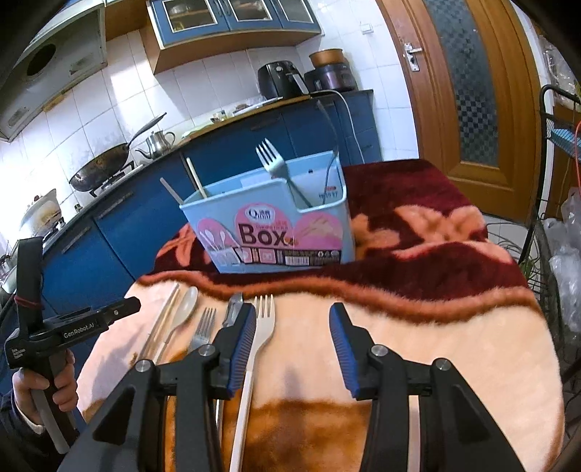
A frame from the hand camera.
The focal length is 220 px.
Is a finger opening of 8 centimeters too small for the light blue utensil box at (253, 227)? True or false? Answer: true
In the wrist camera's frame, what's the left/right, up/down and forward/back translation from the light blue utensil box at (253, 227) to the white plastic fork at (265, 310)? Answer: right by 1.4 centimeters, then down by 8.3 centimeters, then back by 1.8 centimeters
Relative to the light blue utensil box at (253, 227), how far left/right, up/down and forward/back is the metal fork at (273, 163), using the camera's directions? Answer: right by 1.9 centimeters, then up by 7.7 centimeters, then forward by 1.4 centimeters
